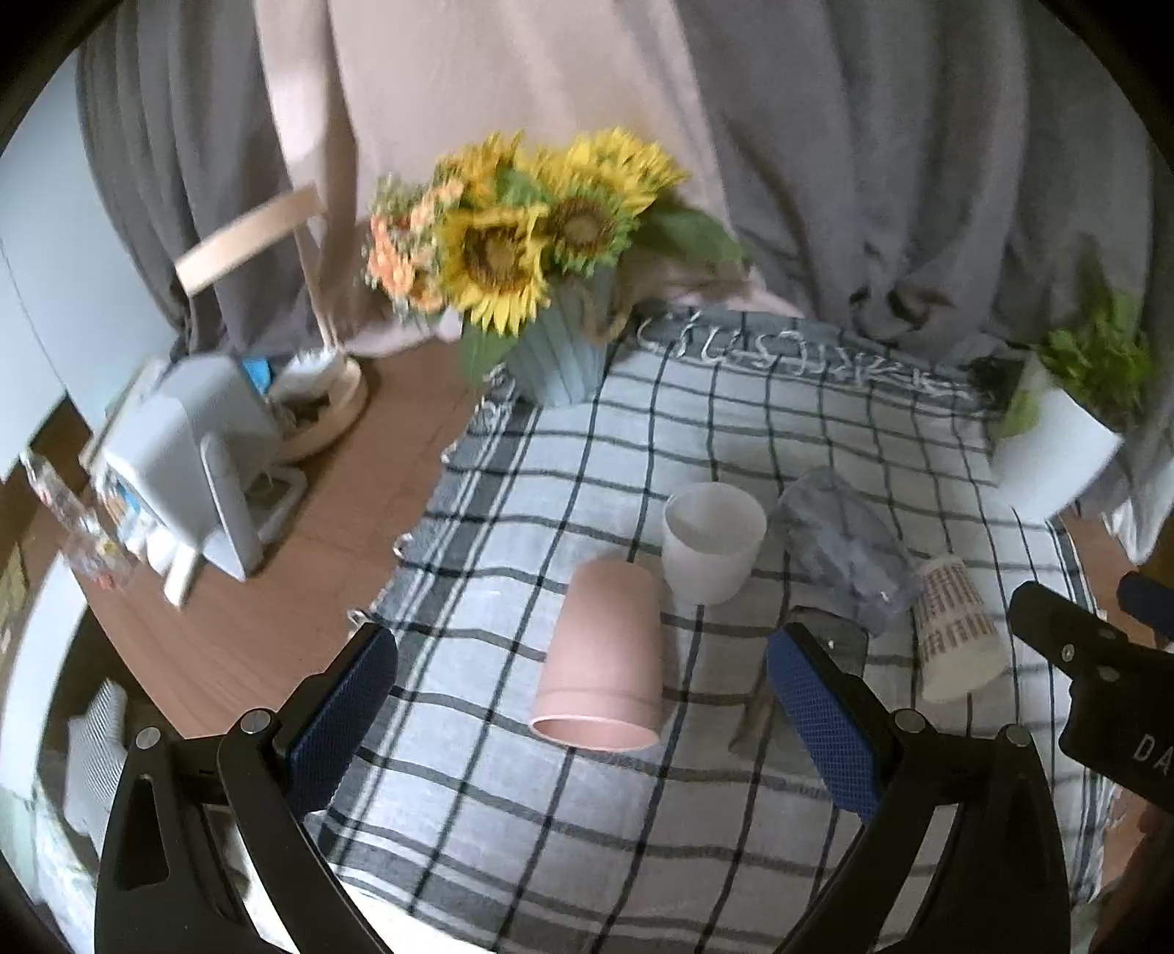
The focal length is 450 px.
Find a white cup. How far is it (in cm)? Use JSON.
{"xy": [712, 540], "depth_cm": 27.4}
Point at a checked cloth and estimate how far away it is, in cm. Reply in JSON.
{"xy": [661, 821], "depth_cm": 21.9}
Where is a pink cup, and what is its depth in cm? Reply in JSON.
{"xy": [602, 663], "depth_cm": 22.6}
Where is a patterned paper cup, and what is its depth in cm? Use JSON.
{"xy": [954, 639], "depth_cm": 20.8}
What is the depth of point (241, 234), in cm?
27.2
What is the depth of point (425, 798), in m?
0.236
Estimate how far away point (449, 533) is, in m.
0.371
